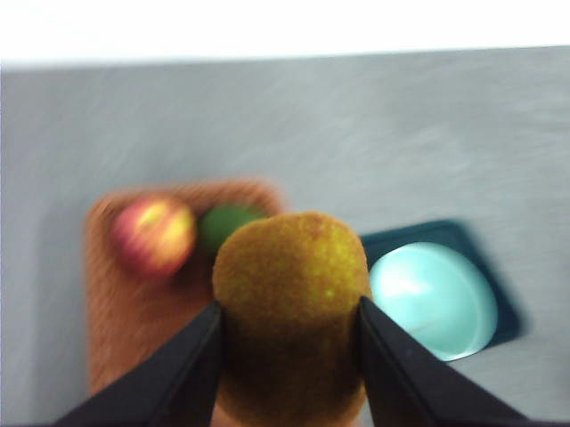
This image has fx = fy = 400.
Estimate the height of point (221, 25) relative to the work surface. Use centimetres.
5.9 cm
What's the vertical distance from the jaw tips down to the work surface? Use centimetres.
30.4 cm
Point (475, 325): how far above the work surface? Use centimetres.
5.7 cm
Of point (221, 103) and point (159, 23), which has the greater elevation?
point (159, 23)
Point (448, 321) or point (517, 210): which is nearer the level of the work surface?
point (517, 210)
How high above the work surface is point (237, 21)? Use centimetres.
6.6 cm
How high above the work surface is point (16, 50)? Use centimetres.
3.5 cm
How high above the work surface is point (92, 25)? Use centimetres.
6.5 cm
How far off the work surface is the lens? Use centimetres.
42.0 cm
